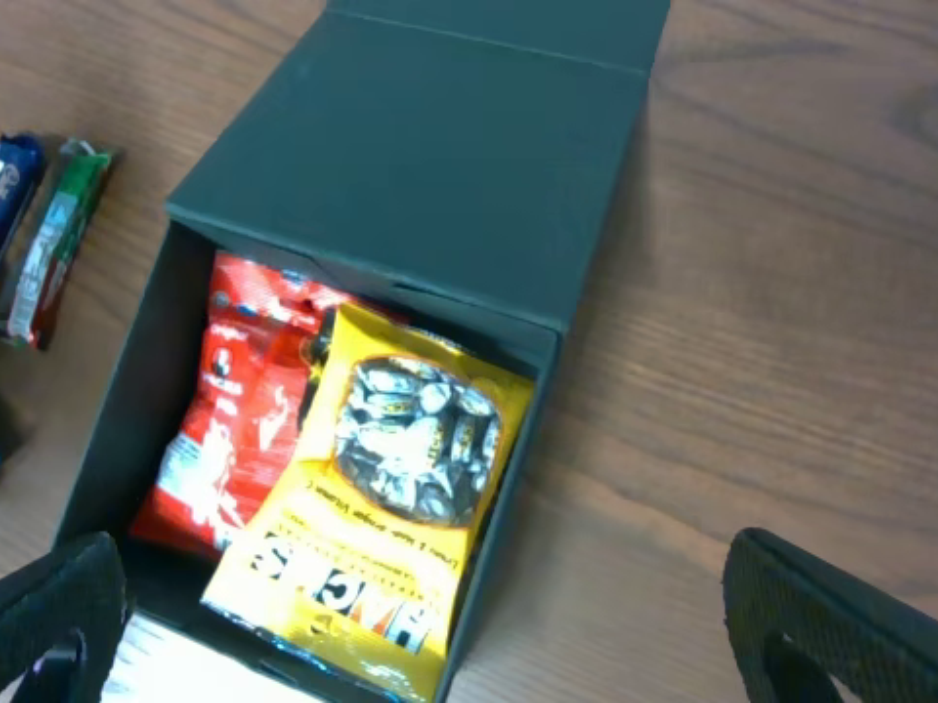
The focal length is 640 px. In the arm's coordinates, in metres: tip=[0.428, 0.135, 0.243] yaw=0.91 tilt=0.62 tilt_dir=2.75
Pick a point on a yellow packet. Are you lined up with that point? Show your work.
Yellow packet: at (339, 569)
Going straight down, the gripper lands at: (491, 500)
Offset right in the image ≈ -0.070 m
Offset up in the image ≈ -0.033 m
Image right, in the arm's axes = (cos(yaw), sin(yaw)) = (cos(0.91), sin(0.91)) = (0.614, 0.790)
Image up, in the arm's axes = (-sin(yaw), cos(yaw)) = (-0.790, 0.614)
Move = offset right * image right + offset up * image up = -0.070 * (0.614, 0.790) + (-0.033) * (-0.790, 0.614) = (-0.017, -0.076) m
New position = tip + move = (0.428, 0.135) + (-0.017, -0.076) = (0.411, 0.059) m
Length of the move = sqrt((-0.017)^2 + (-0.076)^2) = 0.078 m
Lined up (within 0.02 m)? 0.078 >= 0.02, so no
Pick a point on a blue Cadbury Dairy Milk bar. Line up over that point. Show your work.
Blue Cadbury Dairy Milk bar: at (14, 172)
Going straight down, the gripper lands at: (491, 500)
Offset right in the image ≈ -0.306 m
Offset up in the image ≈ 0.194 m
Image right, in the arm's axes = (cos(yaw), sin(yaw)) = (cos(0.91), sin(0.91)) = (0.614, 0.790)
Image up, in the arm's axes = (-sin(yaw), cos(yaw)) = (-0.790, 0.614)
Move = offset right * image right + offset up * image up = -0.306 * (0.614, 0.790) + 0.194 * (-0.790, 0.614) = (-0.341, -0.123) m
New position = tip + move = (0.428, 0.135) + (-0.341, -0.123) = (0.087, 0.012) m
Length of the move = sqrt((-0.341)^2 + (-0.123)^2) = 0.363 m
Lined up already (within 0.02 m)? 0.363 >= 0.02, so no
